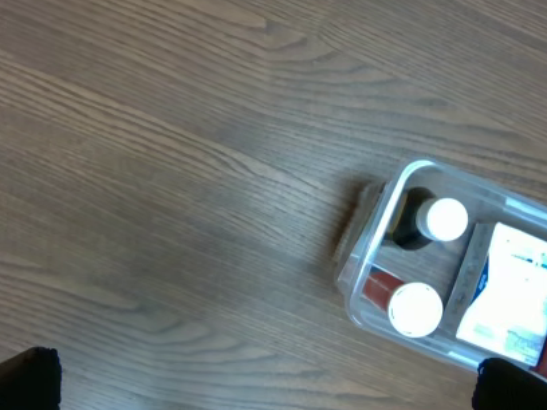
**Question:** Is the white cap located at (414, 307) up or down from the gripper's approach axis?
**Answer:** down

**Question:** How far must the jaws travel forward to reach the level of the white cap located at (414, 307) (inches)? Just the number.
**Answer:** 5.8

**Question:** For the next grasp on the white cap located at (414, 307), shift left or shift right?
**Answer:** right

